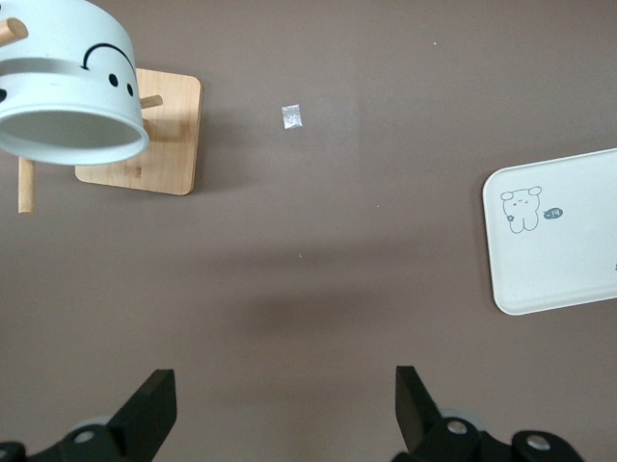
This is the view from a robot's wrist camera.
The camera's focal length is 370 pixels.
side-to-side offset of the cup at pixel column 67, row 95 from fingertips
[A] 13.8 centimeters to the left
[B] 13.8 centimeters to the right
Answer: A
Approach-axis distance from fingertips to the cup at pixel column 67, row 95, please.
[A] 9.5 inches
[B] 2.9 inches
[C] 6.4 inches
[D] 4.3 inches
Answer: B
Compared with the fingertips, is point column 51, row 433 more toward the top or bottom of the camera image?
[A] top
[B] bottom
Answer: B
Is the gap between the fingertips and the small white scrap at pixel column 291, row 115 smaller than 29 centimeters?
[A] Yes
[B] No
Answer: B
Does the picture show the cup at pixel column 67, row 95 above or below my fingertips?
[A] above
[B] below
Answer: A
